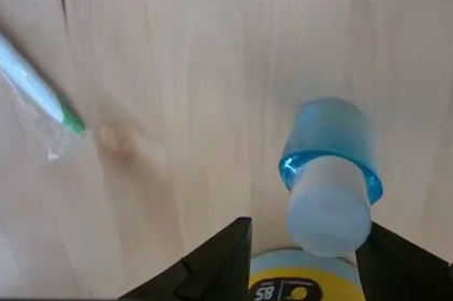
<question>How much do the fingers need to go left or right to get in line with the small tube at [326, 202] in mm? A rough figure will do.</question>
<answer>4 right</answer>
<question>What up/down adjustment of the end effector, in its own frame, centers it on the small tube at [326, 202] in mm? A rough figure will do.</question>
<answer>17 up</answer>
